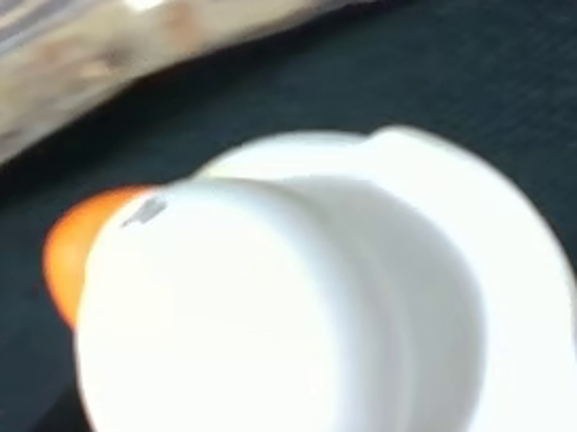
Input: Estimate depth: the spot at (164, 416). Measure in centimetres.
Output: 8.7 cm
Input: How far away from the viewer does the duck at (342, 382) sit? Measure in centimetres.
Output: 8.5 cm
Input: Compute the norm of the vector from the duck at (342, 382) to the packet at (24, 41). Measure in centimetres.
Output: 12.9 cm
